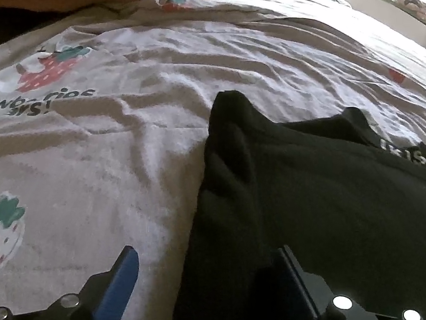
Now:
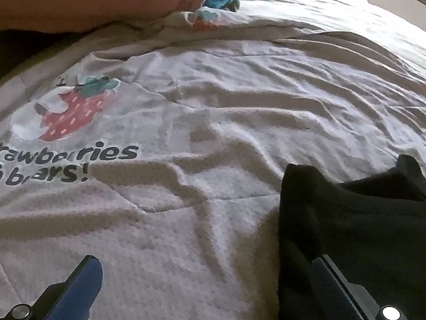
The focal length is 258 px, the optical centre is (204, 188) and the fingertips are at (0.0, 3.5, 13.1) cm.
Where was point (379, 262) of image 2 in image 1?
[317, 188]
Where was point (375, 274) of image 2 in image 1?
[312, 197]
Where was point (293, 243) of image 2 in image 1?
[218, 155]
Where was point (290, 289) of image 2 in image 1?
[209, 192]
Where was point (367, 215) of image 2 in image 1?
[304, 147]
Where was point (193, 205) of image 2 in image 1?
[132, 129]
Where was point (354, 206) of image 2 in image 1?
[289, 139]
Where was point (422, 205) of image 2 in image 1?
[370, 149]
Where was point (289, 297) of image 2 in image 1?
[208, 200]
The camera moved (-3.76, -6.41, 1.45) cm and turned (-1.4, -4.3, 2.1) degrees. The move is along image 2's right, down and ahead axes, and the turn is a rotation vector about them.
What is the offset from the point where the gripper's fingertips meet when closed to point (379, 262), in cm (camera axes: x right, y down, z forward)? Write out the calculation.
Match in image 1: (317, 188)
Lens distortion: too large to triangulate
Depth by eye ≈ 15.7 cm
Right of the camera ≈ 13.3 cm
Down from the camera ≈ 5.7 cm
From the fingertips = (right, down, depth) - fingertips = (13.3, 5.7, 15.7) - (0.0, 3.5, 13.1) = (13.3, 2.2, 2.6) cm
Would closing now pinch that exact spot? no
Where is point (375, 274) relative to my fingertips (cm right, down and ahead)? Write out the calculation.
Match in image 1: (312, 197)
Lens distortion: too large to triangulate
Depth by eye ≈ 15.1 cm
Right of the camera ≈ 12.5 cm
Down from the camera ≈ 6.3 cm
From the fingertips = (right, down, depth) - fingertips = (12.5, 6.3, 15.1) - (0.0, 3.5, 13.1) = (12.5, 2.8, 2.0) cm
Would closing now pinch that exact spot? no
